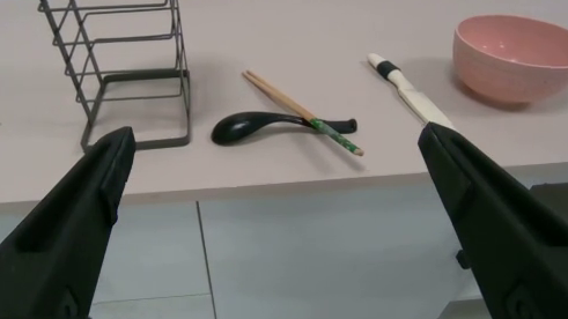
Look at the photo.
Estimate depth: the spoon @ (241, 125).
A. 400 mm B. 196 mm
A.
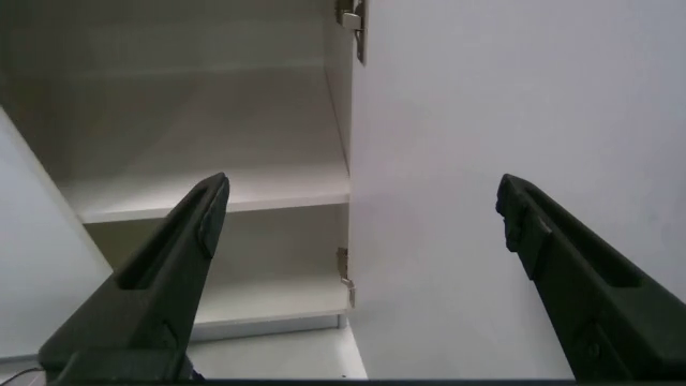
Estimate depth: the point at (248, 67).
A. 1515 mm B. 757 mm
B.
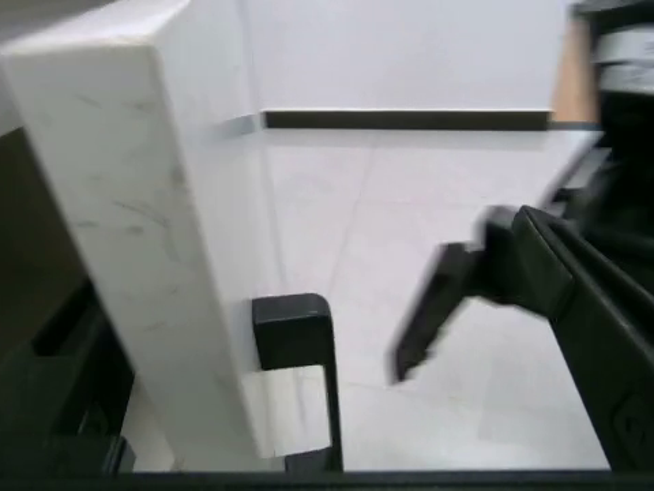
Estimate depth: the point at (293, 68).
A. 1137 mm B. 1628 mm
B.
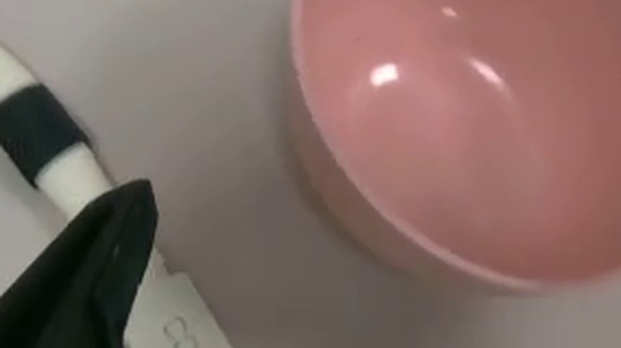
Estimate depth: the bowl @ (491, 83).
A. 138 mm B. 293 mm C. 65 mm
B.
